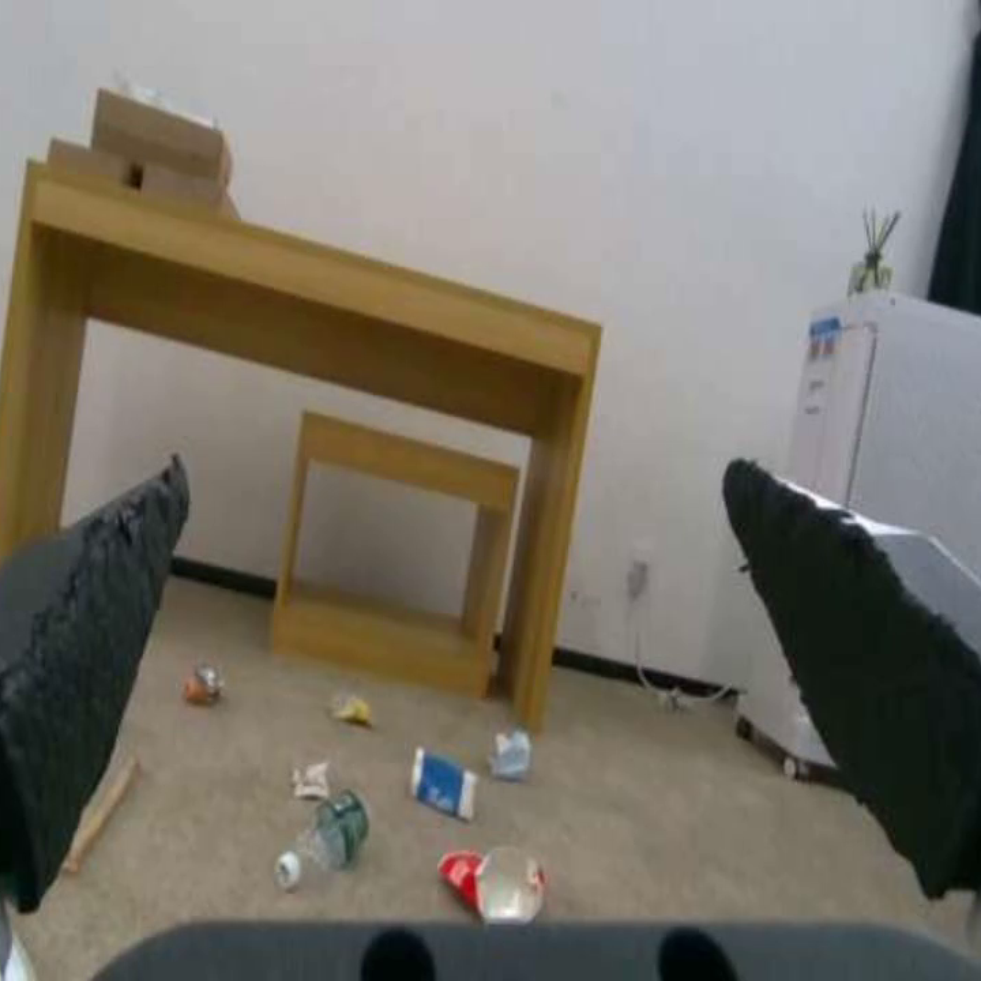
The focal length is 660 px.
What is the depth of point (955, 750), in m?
0.08
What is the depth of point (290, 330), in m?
1.89
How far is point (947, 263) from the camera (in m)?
2.35
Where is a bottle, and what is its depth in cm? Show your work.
Position in the image: (330, 846)
Endpoints: (305, 831), (351, 865)
Size in pixels = √((351 - 305)² + (865 - 831)²) = 57 px
Physical size ≈ 7.9 cm
Distance from the camera = focal length · physical size / size in pixels = 660 · 7.9 / 57 = 91.5 cm
